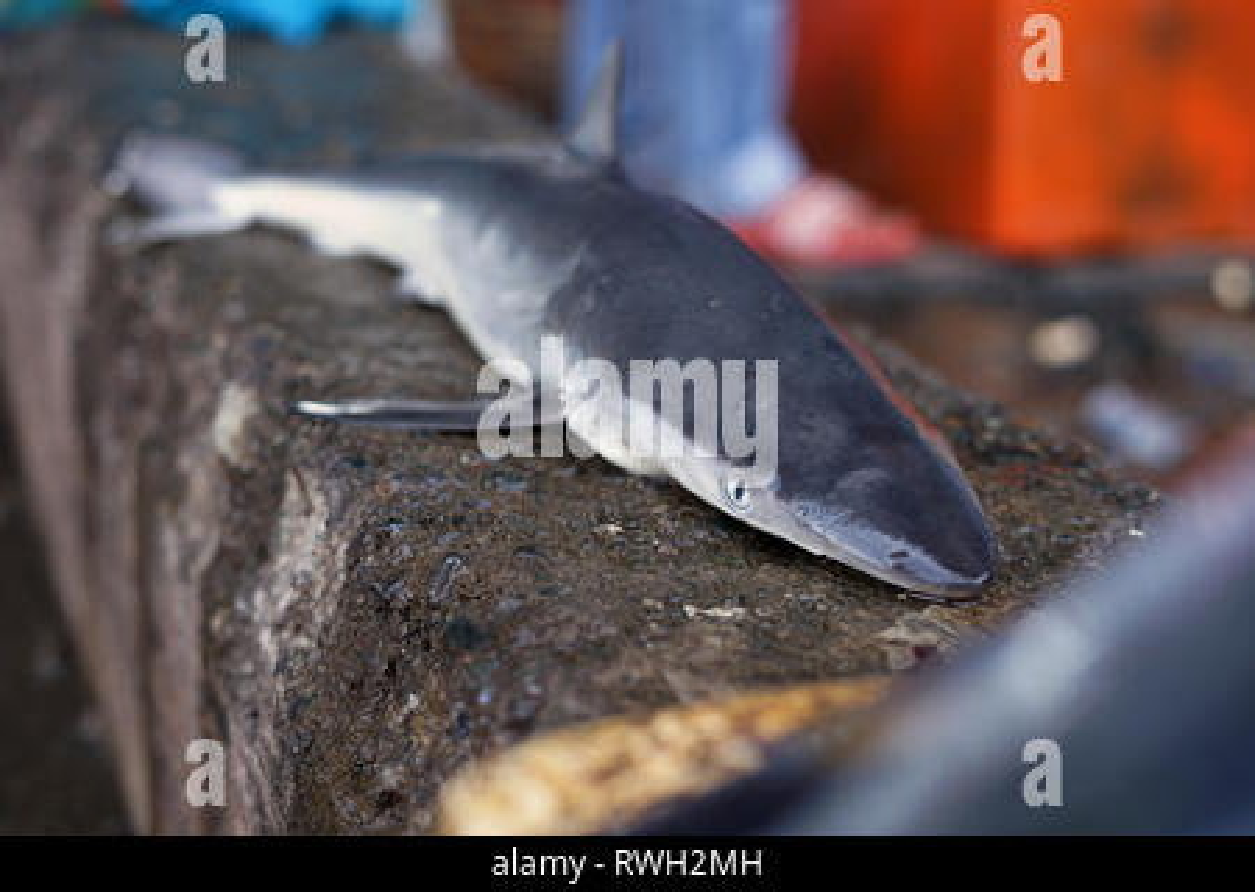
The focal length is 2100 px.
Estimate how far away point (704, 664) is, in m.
0.764
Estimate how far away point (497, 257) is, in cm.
103.6
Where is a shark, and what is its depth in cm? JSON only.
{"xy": [617, 316], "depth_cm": 92.0}
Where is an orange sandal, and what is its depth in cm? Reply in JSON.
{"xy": [826, 227], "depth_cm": 219.6}
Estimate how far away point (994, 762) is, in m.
0.601
